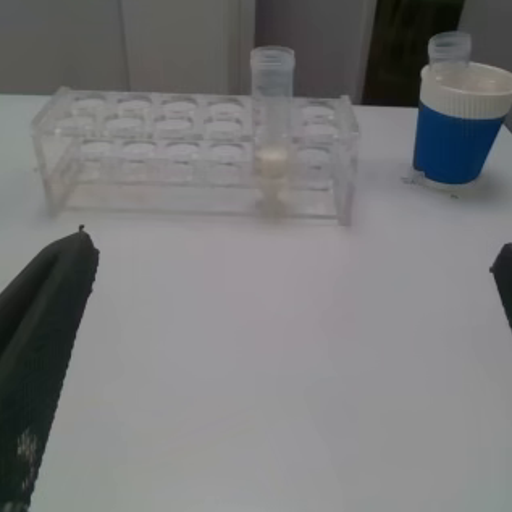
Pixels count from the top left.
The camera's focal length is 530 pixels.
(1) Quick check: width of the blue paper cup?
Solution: 2.4 in
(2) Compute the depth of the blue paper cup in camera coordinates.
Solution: 15.6 in
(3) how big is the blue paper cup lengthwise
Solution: 3.9 in
